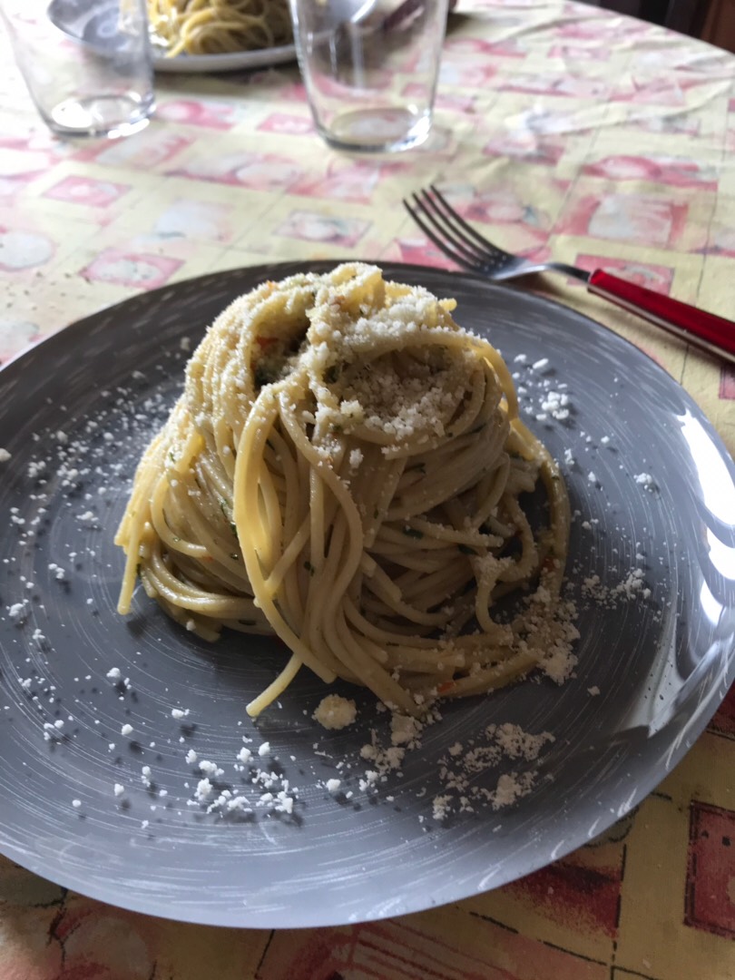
**Question:** How long is the glass base at pixel (377, 131) physically? Roughly is fine.
**Answer:** approximately 0.05m

**Question:** The spaghetti pile at pixel (351, 494): how wide? Roughly is fine.
**Answer:** approximately 0.14m

**Question:** what is distance between the spaghetti pile at pixel (351, 494) and the fork tine at pixel (466, 229)
Roughly is fine.
**Answer:** approximately 0.18m

